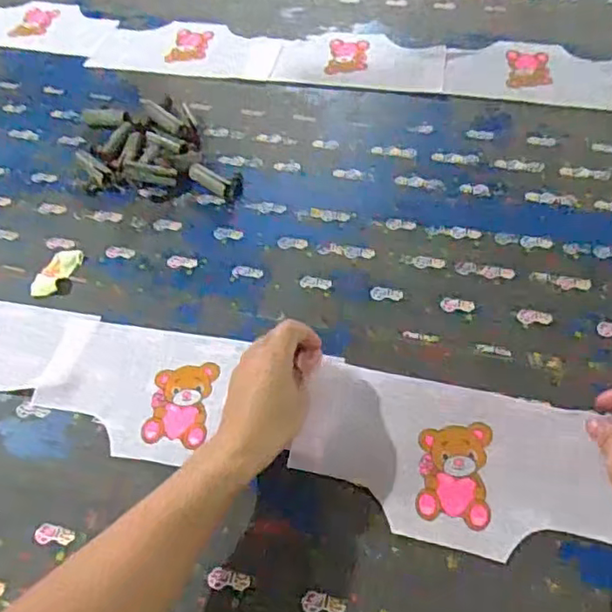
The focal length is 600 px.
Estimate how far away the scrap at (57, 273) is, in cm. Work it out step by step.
Opposite edges: (77, 249), (33, 297)
True size ≈ 7.4 cm
Size in the image = √((77 - 33)² + (297 - 249)²) = 65 px
Distance from the camera = focal length × true size / size in the image = 600 × 7.4 / 65 = 68.3 cm
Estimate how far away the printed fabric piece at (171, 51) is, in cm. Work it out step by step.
Opposite edges: (99, 44), (278, 55)
True size ≈ 27.9 cm
Size in the image = √((278 - 99)² + (55 - 44)²) = 179 px
Distance from the camera = focal length × true size / size in the image = 600 × 27.9 / 179 = 93.5 cm
